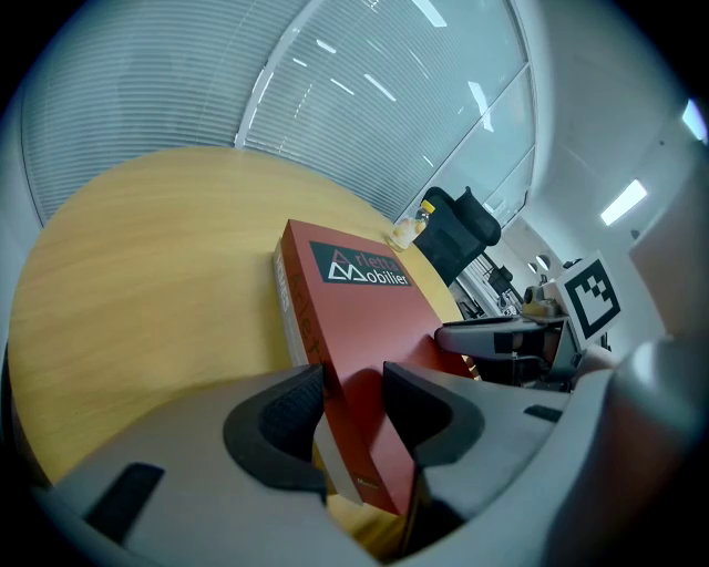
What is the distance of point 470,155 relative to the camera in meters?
0.915

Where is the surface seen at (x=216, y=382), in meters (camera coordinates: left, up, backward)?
(0.105, -0.075, -0.096)

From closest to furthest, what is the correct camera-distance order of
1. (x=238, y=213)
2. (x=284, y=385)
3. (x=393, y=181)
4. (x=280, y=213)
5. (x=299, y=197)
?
(x=284, y=385) < (x=238, y=213) < (x=280, y=213) < (x=299, y=197) < (x=393, y=181)

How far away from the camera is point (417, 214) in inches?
17.21

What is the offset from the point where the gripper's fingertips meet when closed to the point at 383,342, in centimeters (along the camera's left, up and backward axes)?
(-1.5, 1.0, -1.0)

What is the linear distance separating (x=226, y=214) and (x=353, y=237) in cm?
21.6

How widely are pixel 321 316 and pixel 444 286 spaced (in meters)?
0.567

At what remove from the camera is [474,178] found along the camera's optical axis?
1145 mm

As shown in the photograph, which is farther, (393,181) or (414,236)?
(393,181)

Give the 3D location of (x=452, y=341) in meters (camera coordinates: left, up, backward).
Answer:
(-0.096, -0.055, -0.144)

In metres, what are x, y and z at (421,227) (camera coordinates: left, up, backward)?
(-0.192, 0.162, -0.442)

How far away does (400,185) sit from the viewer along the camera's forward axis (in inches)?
37.48

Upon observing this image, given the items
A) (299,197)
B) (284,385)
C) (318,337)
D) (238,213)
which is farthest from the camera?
(299,197)

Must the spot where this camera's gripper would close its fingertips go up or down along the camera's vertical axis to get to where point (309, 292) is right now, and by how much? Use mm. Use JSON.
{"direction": "up", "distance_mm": 47}

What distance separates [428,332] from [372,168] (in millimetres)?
921

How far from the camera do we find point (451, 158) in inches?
35.21

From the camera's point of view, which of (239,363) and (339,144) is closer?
(239,363)

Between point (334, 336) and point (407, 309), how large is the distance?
0.250ft

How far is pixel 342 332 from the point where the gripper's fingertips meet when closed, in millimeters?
26

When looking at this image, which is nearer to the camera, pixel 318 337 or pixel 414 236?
pixel 318 337

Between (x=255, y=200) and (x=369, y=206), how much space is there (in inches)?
20.99

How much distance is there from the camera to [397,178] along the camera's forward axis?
899mm

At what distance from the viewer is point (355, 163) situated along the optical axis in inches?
28.42

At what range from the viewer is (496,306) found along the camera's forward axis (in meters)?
1.004

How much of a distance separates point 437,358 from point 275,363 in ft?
0.475

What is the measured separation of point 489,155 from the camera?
0.959 m

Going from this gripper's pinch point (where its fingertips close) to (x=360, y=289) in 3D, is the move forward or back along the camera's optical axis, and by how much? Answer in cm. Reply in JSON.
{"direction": "forward", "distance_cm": 2.6}
